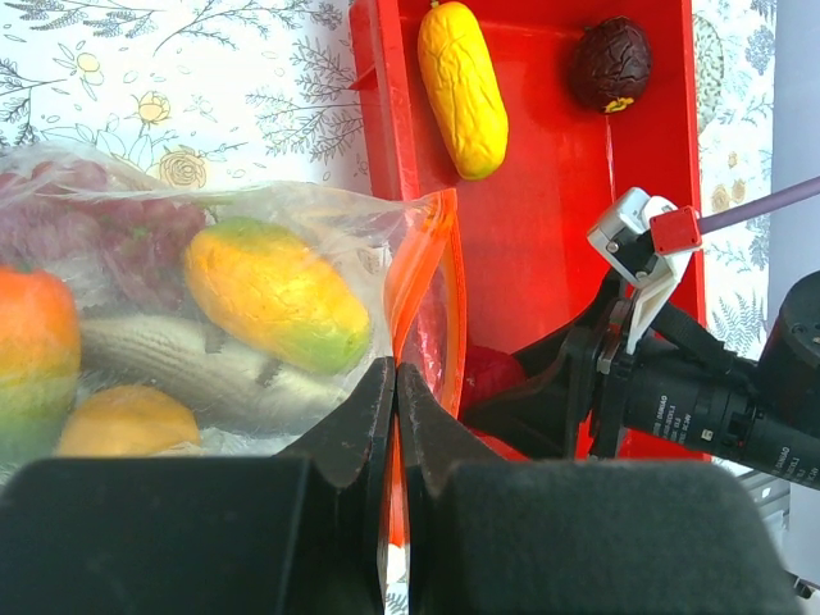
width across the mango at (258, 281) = 6 cm
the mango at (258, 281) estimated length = 11 cm
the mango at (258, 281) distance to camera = 25 cm
